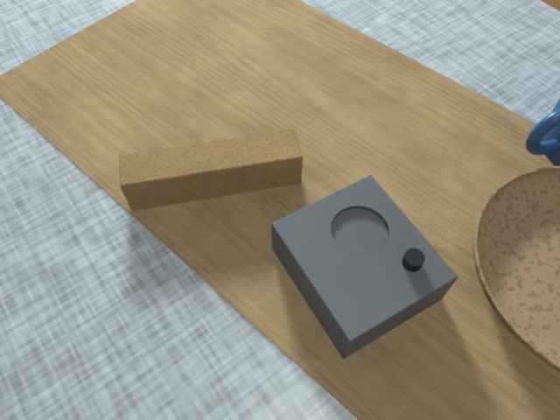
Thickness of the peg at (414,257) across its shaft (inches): 0.5 in
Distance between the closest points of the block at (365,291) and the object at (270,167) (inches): 1.6 in
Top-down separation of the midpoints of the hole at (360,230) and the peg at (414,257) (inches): 1.5 in
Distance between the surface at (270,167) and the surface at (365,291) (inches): 4.7 in
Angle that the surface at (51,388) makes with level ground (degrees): 0°
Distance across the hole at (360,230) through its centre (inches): 1.5 in
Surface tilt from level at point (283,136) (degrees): 0°
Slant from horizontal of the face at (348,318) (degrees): 0°
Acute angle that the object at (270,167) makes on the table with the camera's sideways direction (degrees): 11°
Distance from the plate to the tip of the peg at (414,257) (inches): 0.3 in
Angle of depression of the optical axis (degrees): 57°
